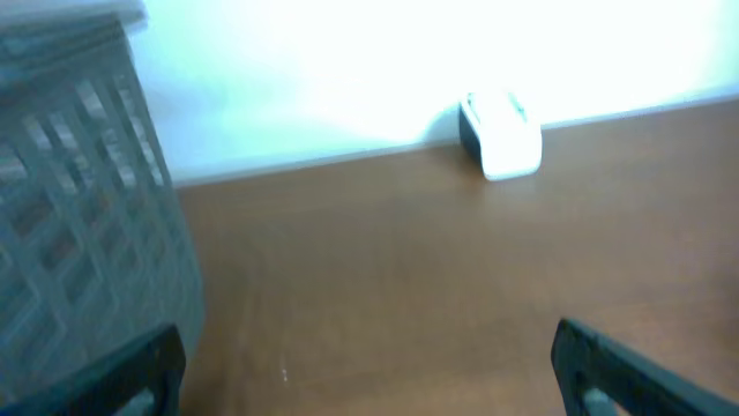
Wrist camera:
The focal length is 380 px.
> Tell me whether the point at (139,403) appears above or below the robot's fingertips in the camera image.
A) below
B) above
A
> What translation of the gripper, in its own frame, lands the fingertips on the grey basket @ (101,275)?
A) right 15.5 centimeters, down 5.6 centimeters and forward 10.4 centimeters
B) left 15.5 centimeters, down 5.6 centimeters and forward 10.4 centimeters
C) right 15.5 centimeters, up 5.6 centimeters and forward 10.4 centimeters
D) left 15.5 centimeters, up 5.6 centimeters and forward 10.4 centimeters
B
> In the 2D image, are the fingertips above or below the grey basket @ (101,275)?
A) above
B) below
B
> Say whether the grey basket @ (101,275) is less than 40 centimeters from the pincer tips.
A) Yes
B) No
A
